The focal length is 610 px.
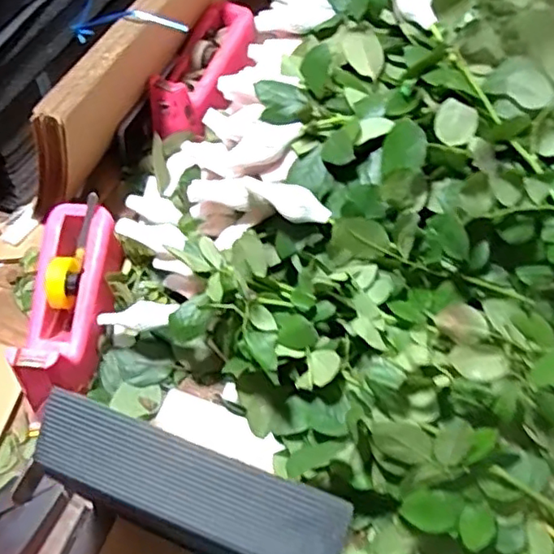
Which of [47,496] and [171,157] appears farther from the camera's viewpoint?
[171,157]

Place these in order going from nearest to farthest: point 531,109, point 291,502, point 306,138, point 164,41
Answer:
point 291,502, point 531,109, point 306,138, point 164,41

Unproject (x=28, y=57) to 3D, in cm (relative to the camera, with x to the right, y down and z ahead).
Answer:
(-28.0, -24.7, 66.4)

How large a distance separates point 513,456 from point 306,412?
0.18 metres

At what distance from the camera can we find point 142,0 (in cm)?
66.7

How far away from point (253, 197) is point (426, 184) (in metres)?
0.17

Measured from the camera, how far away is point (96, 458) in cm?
41.6

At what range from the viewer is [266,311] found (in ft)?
1.91

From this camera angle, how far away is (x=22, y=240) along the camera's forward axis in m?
0.73

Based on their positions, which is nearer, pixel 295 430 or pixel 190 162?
pixel 295 430

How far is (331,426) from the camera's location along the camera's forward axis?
538mm

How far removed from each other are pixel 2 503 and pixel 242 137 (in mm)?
415

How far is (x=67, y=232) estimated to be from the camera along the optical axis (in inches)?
24.87

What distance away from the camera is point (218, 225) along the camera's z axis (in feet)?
2.30

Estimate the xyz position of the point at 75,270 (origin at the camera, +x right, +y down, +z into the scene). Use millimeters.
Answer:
(-209, -8, 626)

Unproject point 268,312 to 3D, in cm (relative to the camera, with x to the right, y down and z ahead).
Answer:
(-0.9, 3.3, 58.0)

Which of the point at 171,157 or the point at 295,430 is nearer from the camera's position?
the point at 295,430

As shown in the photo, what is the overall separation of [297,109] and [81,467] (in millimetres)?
382

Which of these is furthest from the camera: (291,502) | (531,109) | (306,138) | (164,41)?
(164,41)

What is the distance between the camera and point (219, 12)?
2.600 ft

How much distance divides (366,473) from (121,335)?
28.7 centimetres

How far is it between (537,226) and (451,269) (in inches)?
3.39

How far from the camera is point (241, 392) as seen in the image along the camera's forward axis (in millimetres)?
587
